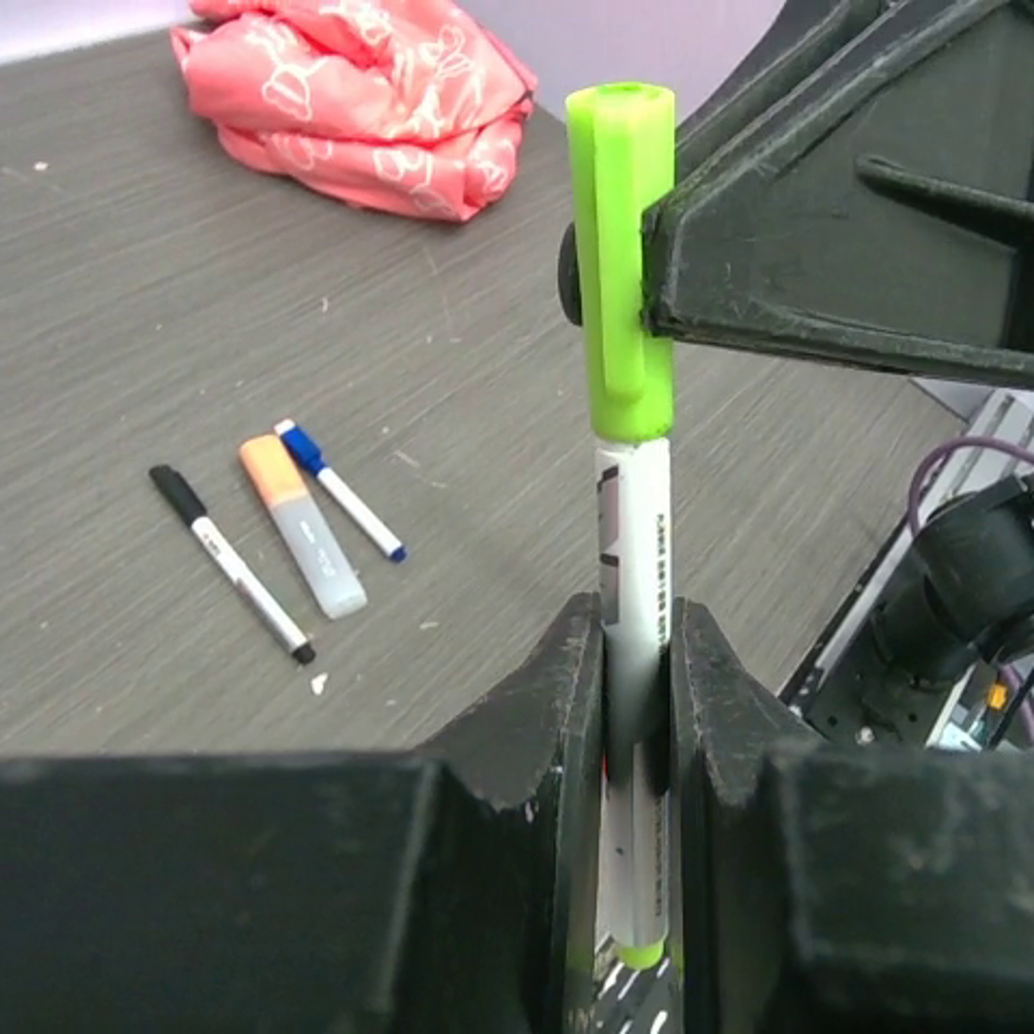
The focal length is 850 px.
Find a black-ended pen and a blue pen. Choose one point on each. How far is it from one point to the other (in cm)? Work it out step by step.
Black-ended pen: pixel (171, 483), depth ≈ 45.2 cm
Blue pen: pixel (304, 451), depth ≈ 48.5 cm
Offset in the image plane ≈ 6.3 cm
Depth offset = 48.5 - 45.2 = 3.3 cm
Straight-line distance = √(offset in the image plane² + depth offset²) = √(6.3² + 3.3²) = 7.1 cm
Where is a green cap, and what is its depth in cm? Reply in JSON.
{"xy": [621, 123], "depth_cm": 8.9}
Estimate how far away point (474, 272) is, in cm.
62.9
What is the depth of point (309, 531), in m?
0.46
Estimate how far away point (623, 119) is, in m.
0.09
